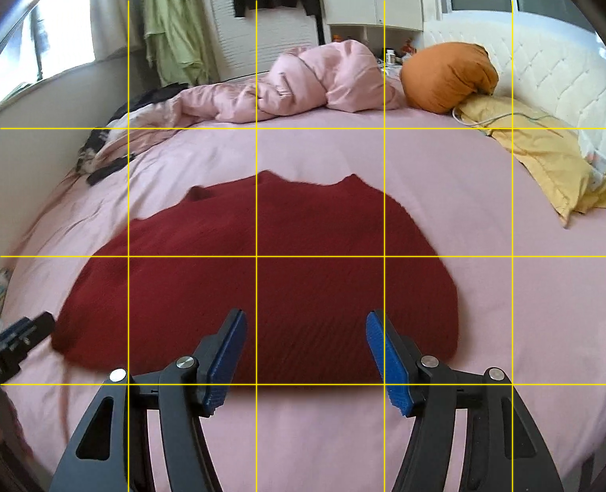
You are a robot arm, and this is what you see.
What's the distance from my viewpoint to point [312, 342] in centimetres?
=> Approximately 18.3 centimetres
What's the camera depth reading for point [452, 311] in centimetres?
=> Approximately 18.5 centimetres
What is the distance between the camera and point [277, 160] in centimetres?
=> Approximately 47.3 centimetres
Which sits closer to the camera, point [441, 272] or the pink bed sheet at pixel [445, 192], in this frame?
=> Point [441, 272]
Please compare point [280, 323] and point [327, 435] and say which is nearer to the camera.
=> Point [327, 435]
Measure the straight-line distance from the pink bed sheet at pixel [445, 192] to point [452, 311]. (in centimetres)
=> Approximately 22.9 centimetres
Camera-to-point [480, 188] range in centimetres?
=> Approximately 33.4 centimetres
